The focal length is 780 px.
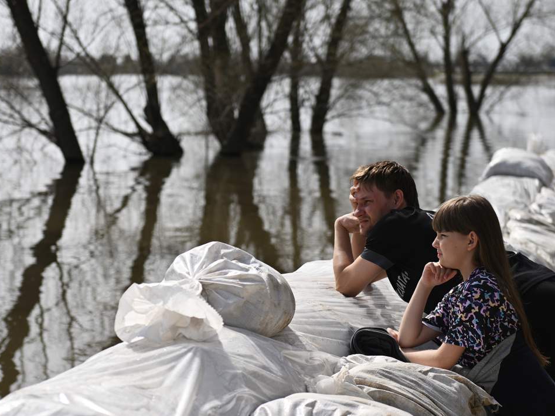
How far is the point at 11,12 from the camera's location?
38.0ft

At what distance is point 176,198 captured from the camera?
9.67m

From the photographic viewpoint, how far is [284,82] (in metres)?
15.6

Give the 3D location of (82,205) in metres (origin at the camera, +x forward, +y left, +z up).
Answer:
(9.05, 2.26, 0.03)

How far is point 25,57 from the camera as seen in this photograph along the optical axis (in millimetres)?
12192

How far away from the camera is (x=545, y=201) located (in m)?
5.90

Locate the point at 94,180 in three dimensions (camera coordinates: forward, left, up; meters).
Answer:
(11.01, 2.58, 0.39)

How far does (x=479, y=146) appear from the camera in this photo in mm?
16206

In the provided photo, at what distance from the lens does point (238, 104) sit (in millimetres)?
13671

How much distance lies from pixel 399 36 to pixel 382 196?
1379cm

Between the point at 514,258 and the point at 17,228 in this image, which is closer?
the point at 514,258

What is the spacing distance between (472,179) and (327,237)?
14.5 ft

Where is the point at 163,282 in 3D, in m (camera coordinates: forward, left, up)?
(2.61, 0.38, -0.25)

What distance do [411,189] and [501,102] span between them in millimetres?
26833

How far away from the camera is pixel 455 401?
2.40 m

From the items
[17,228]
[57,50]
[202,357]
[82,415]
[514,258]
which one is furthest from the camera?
[57,50]

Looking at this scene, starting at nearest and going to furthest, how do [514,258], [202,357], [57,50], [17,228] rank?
[202,357]
[514,258]
[17,228]
[57,50]

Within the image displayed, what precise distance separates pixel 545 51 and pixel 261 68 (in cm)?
2171

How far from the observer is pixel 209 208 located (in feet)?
29.6

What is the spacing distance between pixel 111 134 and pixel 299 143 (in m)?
3.96

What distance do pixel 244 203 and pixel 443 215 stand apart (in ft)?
22.8

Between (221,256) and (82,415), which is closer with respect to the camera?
(82,415)

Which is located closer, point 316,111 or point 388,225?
point 388,225
